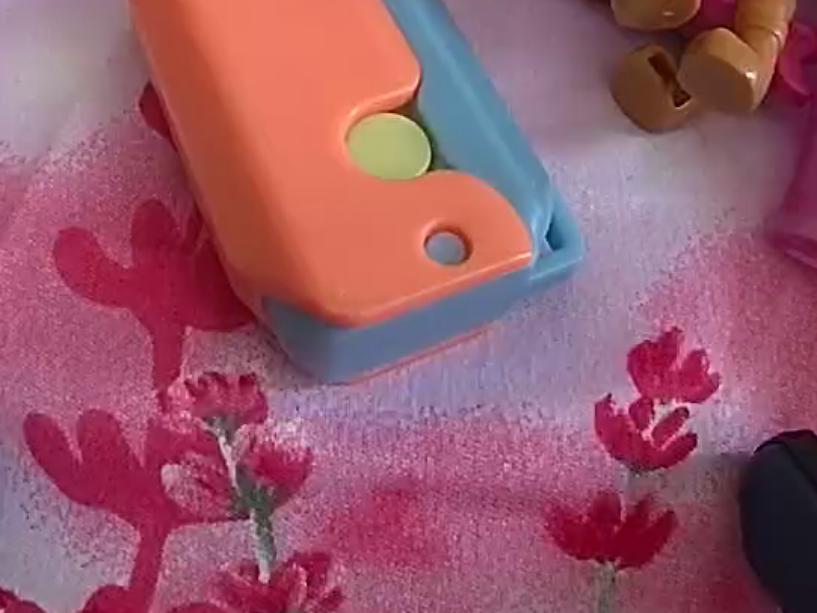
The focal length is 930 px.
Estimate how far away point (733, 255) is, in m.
0.119
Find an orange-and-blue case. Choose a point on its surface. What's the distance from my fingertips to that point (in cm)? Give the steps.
Where the fingertips would meet: at (343, 418), depth ≈ 13.1 cm
Orange-and-blue case: at (361, 271), depth ≈ 9.9 cm
Forward = object depth − fingertip depth = 9.9 − 13.1 = -3.2 cm
Right of the fingertips ≈ 0.2 cm
Down from the fingertips ≈ -2.5 cm
Total distance = √(forward² + right² + down²) = √((-3.2)² + 0.2² + (-2.5)²) = 4.1 cm
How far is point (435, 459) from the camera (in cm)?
10.5
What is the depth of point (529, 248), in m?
0.103
